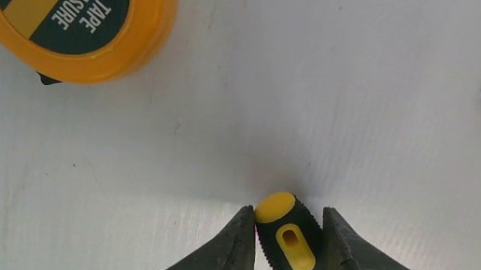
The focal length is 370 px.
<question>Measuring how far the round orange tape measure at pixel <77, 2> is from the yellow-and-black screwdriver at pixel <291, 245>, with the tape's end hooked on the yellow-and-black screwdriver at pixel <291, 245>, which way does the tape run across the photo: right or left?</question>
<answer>left</answer>
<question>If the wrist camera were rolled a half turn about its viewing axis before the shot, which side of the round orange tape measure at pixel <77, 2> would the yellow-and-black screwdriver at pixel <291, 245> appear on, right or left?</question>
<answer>left</answer>
